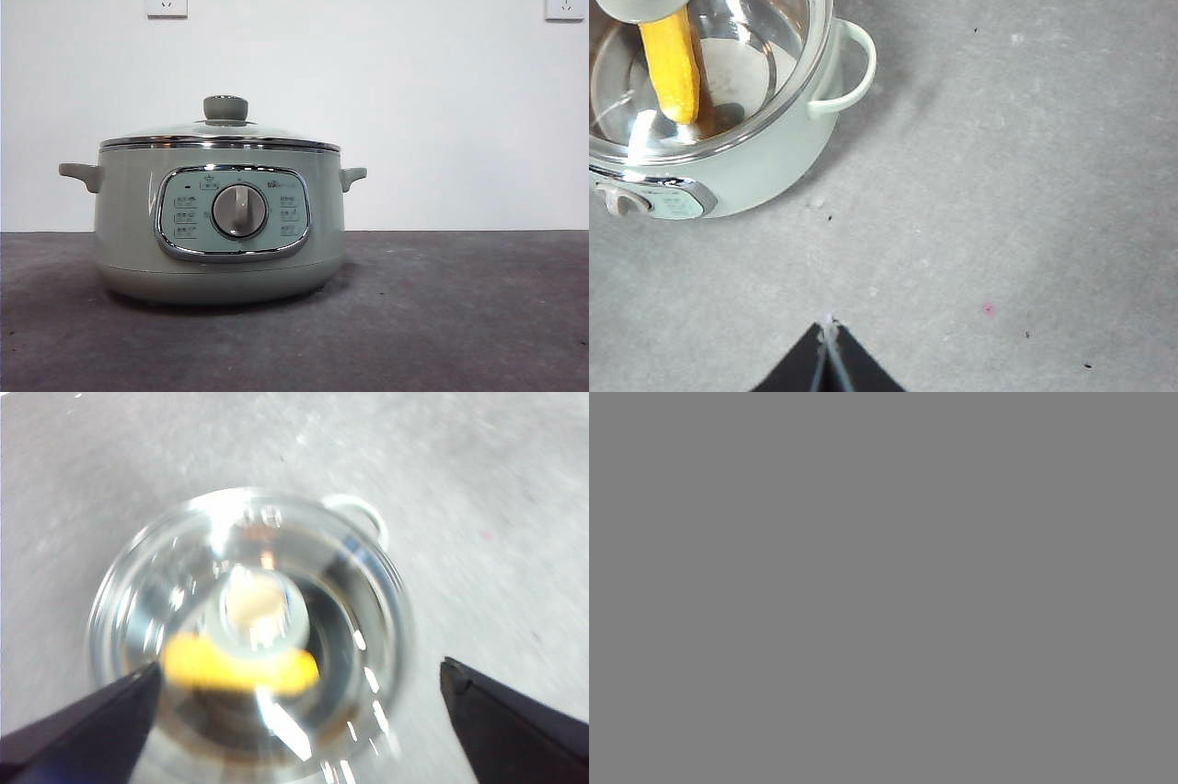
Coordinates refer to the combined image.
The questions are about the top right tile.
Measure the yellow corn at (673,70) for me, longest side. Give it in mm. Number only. 74
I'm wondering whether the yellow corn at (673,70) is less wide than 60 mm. Yes
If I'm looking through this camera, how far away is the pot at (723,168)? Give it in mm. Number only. 347
